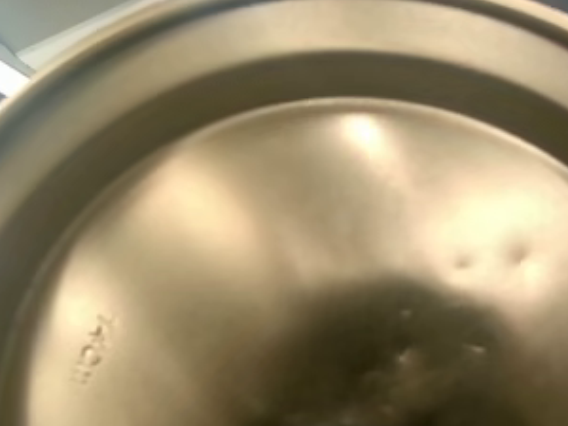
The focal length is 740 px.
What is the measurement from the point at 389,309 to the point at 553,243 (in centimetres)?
3.6

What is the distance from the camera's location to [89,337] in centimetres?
15.8

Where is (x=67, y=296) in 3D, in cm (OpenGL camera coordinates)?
(-4.4, -1.8, -16.0)

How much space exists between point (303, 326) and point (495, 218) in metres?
0.044

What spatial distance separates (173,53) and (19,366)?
0.234 ft

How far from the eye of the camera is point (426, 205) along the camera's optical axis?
0.147 meters

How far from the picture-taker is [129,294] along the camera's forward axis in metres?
0.157

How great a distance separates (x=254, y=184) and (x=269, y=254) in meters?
0.015

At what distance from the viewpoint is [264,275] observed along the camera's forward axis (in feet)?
0.496

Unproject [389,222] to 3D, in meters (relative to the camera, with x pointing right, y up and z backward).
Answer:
(0.021, -0.002, -0.148)

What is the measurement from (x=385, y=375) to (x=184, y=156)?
61 mm

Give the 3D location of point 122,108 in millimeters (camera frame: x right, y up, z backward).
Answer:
(-31, 20, -154)

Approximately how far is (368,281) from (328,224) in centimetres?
1.4

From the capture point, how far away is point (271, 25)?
0.488ft

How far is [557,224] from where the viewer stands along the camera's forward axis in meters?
0.143

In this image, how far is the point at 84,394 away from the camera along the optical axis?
0.516 ft

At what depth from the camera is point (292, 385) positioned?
14.8cm

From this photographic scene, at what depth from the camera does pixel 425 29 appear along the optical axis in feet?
0.470
